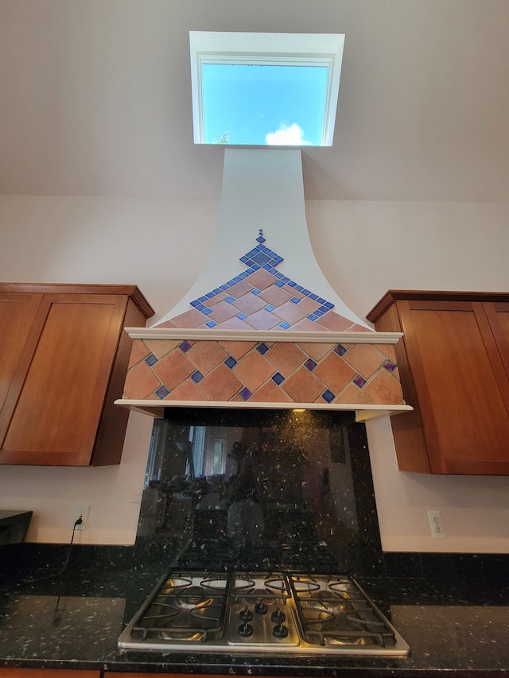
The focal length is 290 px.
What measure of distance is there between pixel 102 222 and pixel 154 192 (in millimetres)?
433

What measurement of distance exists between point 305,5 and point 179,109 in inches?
32.4

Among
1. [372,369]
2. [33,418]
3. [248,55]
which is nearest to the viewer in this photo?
[372,369]

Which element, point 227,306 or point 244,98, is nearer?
point 227,306

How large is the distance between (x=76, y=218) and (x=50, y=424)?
1542 millimetres

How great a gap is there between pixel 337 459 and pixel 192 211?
1892mm

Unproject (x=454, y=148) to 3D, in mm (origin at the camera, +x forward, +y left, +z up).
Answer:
(1890, -1295, 1236)

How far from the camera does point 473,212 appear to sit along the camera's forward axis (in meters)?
2.16

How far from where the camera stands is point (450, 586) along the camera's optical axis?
4.13ft

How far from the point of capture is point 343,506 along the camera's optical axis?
1401 millimetres

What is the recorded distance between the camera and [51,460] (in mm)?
1227

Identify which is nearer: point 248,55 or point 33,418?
point 33,418

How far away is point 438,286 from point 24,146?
9.37ft

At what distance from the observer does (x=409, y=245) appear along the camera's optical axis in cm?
204

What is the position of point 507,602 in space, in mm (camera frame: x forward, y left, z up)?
(1140, -986, -1028)

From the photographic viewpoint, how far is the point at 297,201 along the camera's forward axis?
5.68ft

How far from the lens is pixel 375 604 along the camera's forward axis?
1.08 m

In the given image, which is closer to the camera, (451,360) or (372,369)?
(372,369)

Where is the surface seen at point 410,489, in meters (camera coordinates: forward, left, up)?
(1.47, -0.79, -0.76)

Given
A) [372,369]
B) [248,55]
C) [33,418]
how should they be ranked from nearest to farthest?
[372,369], [33,418], [248,55]

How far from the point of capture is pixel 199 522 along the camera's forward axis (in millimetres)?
1375

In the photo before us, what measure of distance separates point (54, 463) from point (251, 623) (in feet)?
3.15

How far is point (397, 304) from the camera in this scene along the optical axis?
149cm
